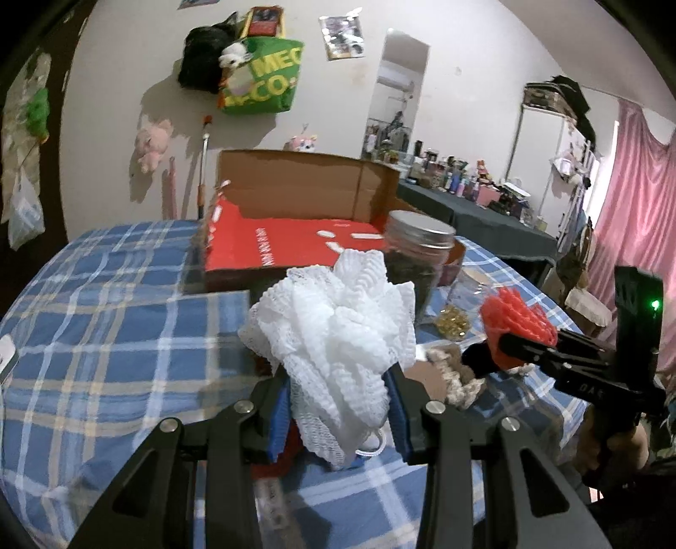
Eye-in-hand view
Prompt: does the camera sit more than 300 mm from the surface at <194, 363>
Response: no

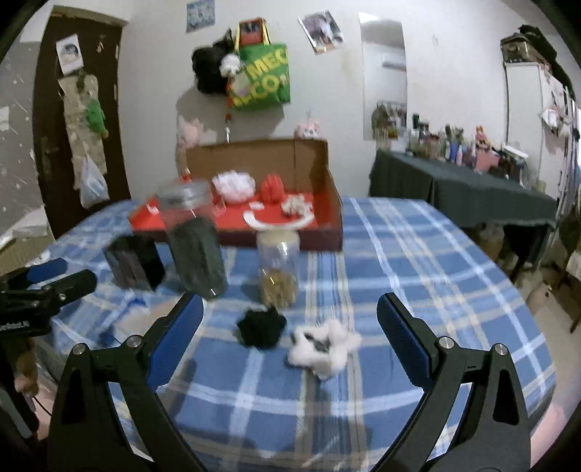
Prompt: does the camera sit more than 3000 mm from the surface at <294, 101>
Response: no

